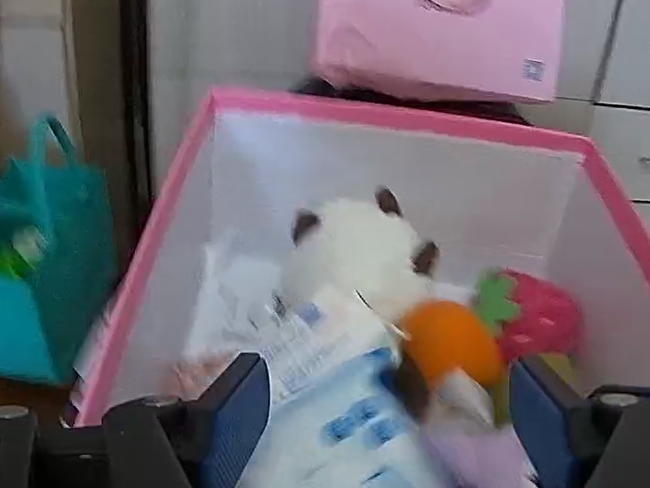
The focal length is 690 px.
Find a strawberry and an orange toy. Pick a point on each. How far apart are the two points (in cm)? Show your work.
Strawberry: pixel (531, 314), depth ≈ 33.1 cm
Orange toy: pixel (449, 339), depth ≈ 28.8 cm
Gap in the image plane ≈ 4.5 cm
Depth gap = 33.1 - 28.8 = 4.3 cm
Total distance = √(gap in the image plane² + depth gap²) = √(4.5² + 4.3²) = 6.2 cm
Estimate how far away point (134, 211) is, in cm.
114.3
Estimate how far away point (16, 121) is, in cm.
109.9
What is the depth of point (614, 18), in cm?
100.3
